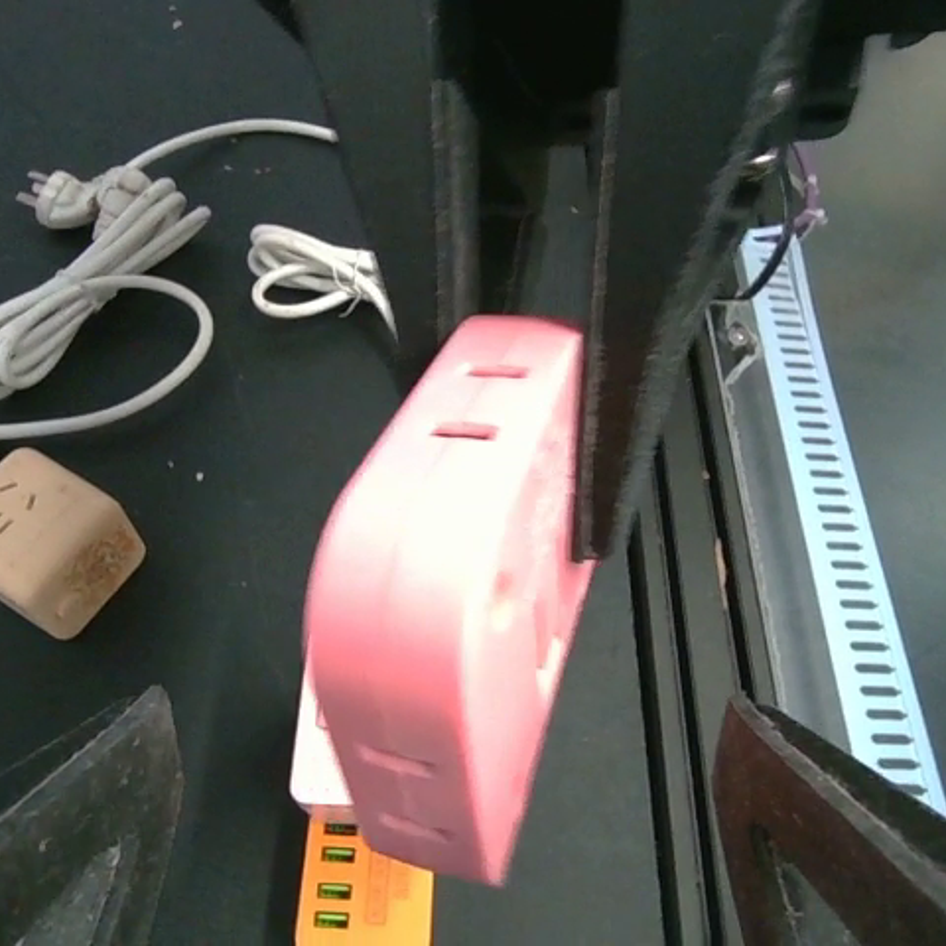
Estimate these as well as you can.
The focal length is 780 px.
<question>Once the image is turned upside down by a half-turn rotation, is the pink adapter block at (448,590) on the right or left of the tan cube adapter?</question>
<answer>Left</answer>
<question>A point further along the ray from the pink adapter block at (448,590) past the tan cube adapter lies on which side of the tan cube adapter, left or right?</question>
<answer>Left</answer>
